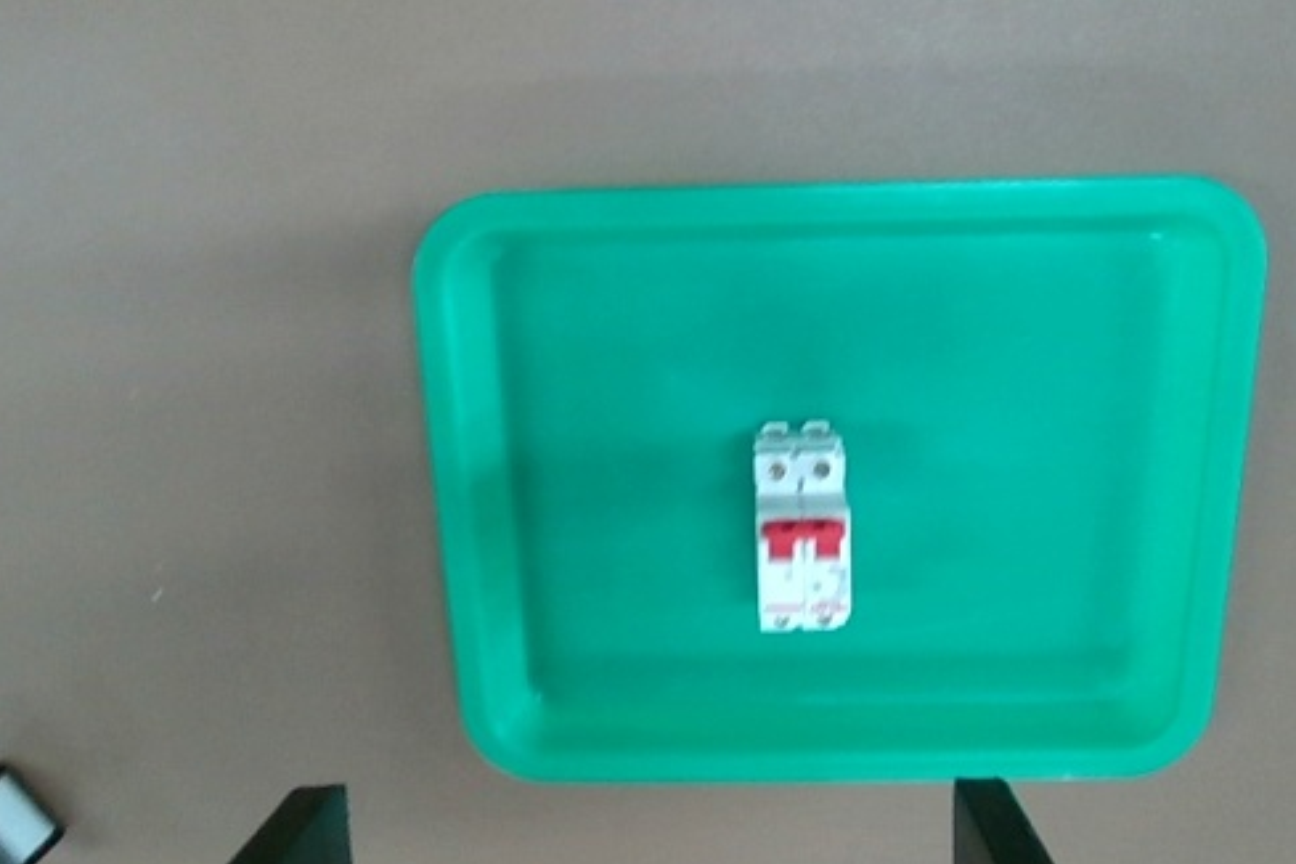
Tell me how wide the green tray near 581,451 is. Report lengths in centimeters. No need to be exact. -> 34 centimeters
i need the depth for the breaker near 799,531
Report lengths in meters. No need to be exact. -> 0.39 meters
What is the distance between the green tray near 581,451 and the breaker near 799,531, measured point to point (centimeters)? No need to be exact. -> 12 centimeters
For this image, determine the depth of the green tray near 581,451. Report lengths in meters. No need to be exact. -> 0.45 meters
